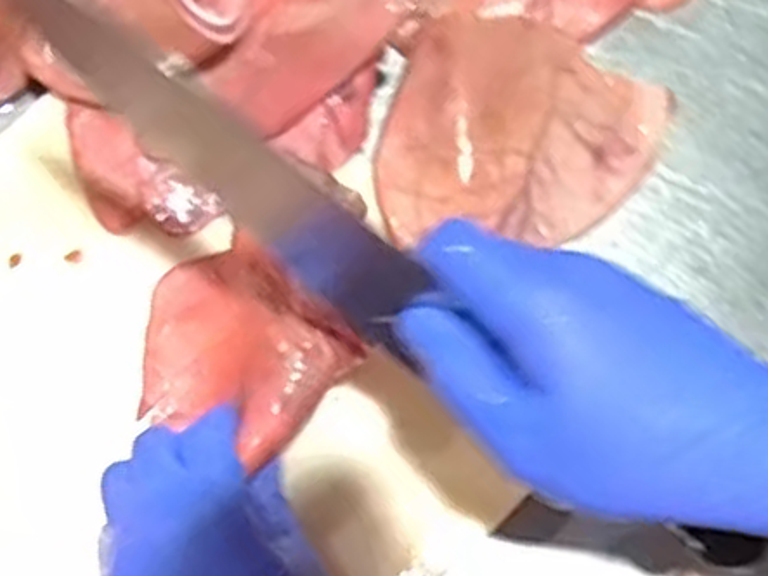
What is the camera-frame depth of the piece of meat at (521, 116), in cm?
54.8
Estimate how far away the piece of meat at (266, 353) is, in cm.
49.6
